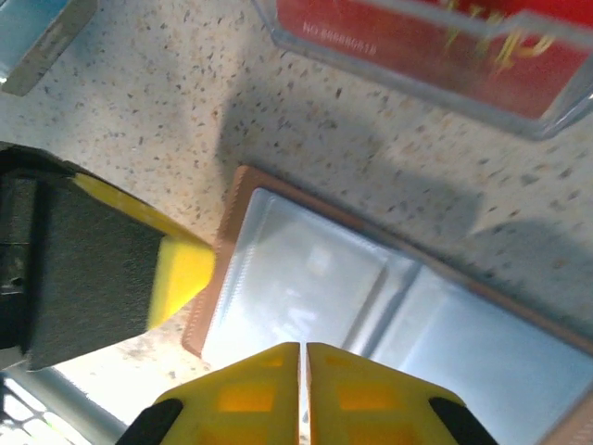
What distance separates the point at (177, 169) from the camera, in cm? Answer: 17.5 cm
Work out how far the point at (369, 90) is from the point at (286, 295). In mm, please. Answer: 86 mm
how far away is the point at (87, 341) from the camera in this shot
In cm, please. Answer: 11.7 cm
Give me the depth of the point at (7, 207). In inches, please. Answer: 4.0 in
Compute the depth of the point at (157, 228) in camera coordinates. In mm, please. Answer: 122 mm
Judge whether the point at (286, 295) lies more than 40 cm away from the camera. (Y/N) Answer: N
